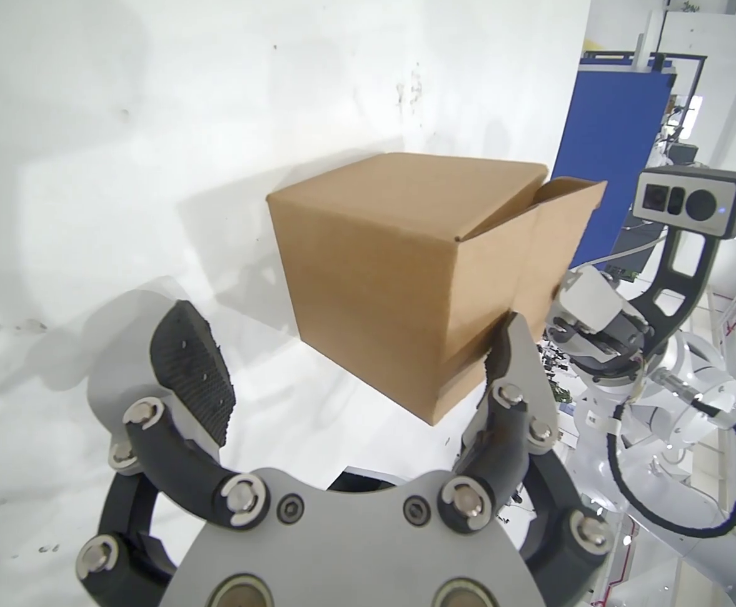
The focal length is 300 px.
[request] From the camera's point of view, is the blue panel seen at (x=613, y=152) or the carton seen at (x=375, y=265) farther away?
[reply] The blue panel is further away.
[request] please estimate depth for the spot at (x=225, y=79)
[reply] Roughly 0.087 meters from the viewpoint.
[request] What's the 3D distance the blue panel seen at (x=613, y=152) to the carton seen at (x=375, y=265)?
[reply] I'd say 1.055 meters.
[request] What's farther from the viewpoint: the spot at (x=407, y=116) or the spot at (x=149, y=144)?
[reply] Farther: the spot at (x=407, y=116)
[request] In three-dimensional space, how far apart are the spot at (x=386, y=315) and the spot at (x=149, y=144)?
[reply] Looks like 0.086 meters.
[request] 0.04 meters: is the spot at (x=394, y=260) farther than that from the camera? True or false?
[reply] true
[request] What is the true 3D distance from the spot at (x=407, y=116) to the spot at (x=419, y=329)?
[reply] approx 0.129 meters
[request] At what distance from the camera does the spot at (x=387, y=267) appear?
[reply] That's 0.090 meters.
